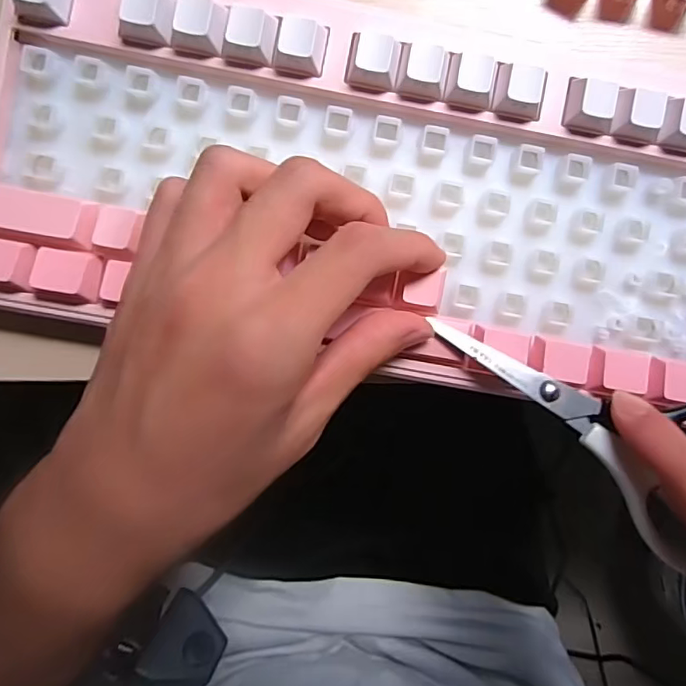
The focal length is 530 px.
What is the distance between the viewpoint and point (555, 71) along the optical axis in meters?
0.182

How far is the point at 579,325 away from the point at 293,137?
0.448 ft

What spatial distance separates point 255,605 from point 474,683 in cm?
15.5

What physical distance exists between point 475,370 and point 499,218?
0.061 m

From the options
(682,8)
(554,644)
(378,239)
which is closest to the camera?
(378,239)

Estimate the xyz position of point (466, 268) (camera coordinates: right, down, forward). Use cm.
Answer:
(5.0, -3.1, 20.5)

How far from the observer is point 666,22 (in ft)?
0.673

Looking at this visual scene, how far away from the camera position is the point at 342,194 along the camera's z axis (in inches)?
6.73

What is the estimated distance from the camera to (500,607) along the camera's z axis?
1.343 ft

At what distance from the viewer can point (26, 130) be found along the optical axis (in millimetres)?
205

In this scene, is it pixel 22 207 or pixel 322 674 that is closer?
pixel 22 207

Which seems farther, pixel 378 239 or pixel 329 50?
pixel 329 50

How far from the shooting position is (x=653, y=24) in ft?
0.679

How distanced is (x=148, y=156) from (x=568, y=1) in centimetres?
19.1

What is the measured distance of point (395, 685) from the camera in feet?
1.226

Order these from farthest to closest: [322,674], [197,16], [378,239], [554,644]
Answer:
[554,644], [322,674], [197,16], [378,239]

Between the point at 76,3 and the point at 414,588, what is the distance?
0.390 meters

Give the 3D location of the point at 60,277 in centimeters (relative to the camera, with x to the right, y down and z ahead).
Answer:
(-9.9, -2.6, 19.9)

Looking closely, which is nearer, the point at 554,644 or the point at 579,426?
the point at 579,426

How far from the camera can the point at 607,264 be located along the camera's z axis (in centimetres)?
19.9

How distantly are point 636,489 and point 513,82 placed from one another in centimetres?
15.0

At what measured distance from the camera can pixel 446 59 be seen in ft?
0.574

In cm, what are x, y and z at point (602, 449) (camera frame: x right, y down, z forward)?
(9.2, 3.6, 18.4)
